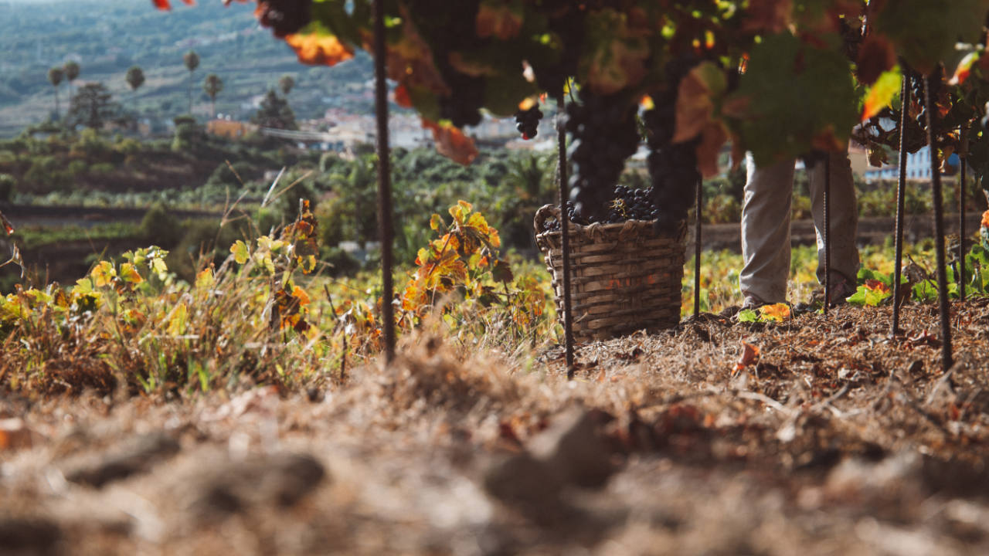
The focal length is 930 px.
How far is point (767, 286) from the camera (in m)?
2.99
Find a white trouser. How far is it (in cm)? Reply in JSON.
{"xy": [776, 224], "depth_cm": 296.3}
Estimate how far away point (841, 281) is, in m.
3.07
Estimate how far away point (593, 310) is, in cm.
273.2
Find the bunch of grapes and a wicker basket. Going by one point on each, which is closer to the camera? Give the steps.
Bunch of grapes: pixel (671, 155), depth ≈ 147.8 cm
Wicker basket: pixel (615, 274), depth ≈ 272.0 cm
Comparison: 147.8 < 272.0
Answer: bunch of grapes
